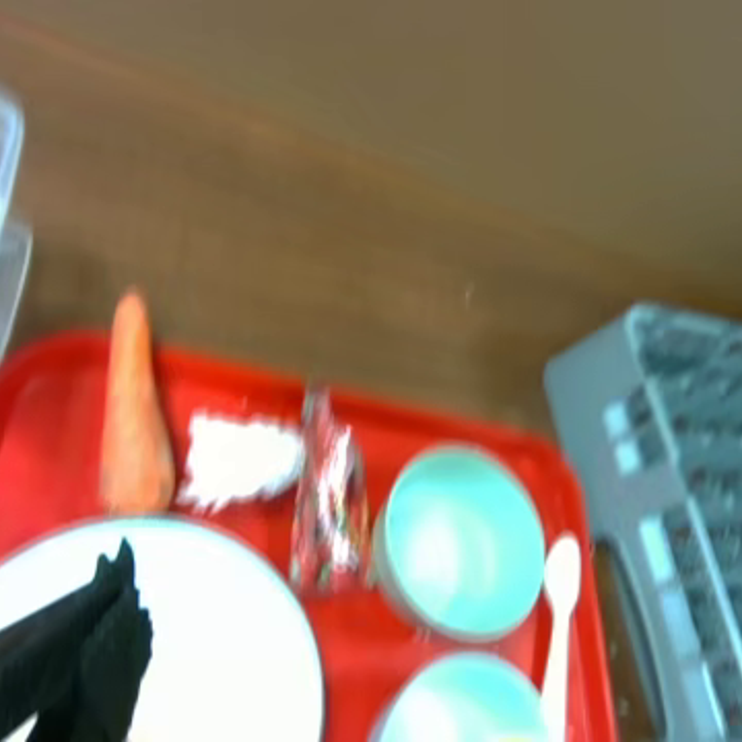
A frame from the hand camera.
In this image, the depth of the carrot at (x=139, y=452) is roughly 356 mm.
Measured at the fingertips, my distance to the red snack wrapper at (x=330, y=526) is 343 mm.
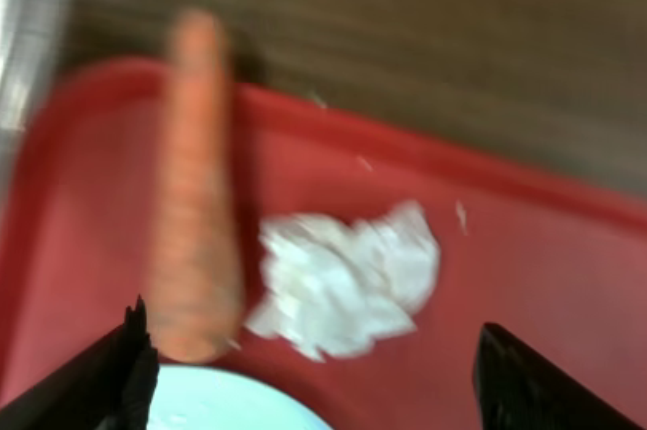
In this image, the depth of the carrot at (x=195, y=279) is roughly 190 mm.
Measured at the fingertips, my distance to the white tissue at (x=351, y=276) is 107 mm.
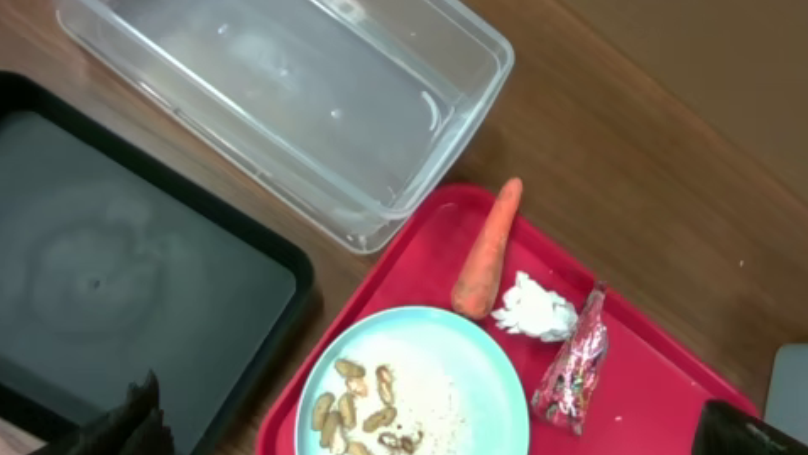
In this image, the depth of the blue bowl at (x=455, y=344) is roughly 452 mm.
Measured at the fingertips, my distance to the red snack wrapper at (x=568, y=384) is 416 mm.
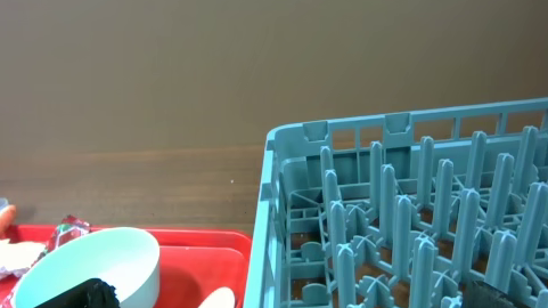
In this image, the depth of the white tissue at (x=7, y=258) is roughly 383 mm.
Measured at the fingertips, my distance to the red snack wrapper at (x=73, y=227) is 414 mm.
